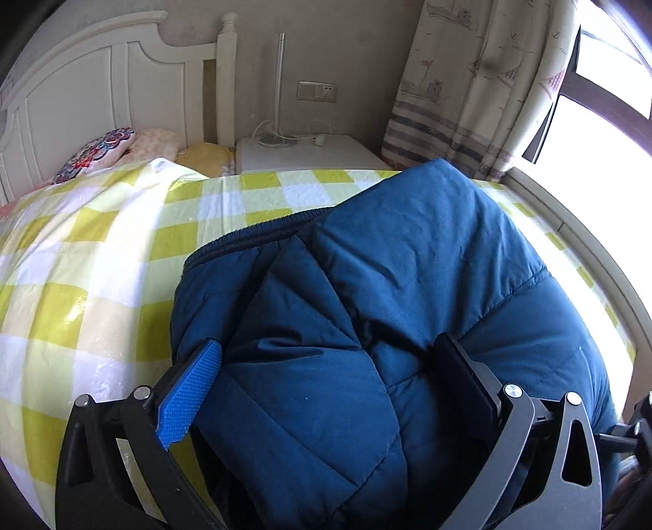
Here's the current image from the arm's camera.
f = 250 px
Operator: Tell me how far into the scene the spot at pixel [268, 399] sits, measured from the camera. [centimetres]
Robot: Somewhere near 7.9 centimetres.
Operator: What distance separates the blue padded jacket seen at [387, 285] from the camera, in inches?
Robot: It's about 4.2 inches away.
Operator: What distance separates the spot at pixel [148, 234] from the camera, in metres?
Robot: I'd estimate 0.245 metres.
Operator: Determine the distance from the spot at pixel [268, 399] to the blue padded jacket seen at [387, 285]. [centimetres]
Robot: I get 6.7 centimetres.
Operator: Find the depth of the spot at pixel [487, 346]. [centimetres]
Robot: Approximately 10.2 centimetres.
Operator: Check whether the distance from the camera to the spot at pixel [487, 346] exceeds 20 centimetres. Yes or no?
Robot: No
